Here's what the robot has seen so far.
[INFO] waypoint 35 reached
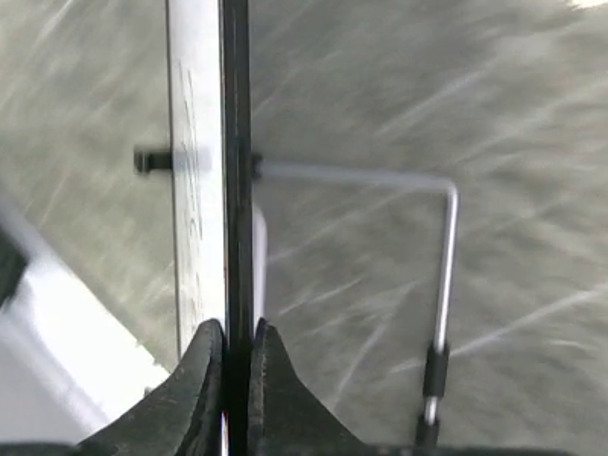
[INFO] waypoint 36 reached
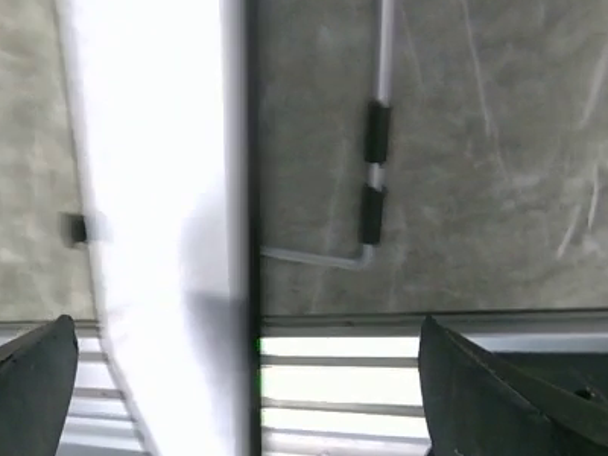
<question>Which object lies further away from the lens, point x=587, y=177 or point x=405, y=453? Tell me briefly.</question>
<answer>That's point x=405, y=453.</answer>
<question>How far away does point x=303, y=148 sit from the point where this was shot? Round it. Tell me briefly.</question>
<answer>Its depth is about 0.28 m.</answer>
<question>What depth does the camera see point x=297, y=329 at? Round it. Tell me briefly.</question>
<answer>I'd say 0.32 m.</answer>
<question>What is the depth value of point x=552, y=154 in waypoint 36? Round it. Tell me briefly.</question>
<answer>Looks like 0.24 m.</answer>
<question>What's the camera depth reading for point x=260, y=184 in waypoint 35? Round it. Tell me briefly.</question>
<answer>Depth: 0.32 m.</answer>
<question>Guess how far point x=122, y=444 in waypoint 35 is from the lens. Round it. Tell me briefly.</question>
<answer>0.07 m or so.</answer>
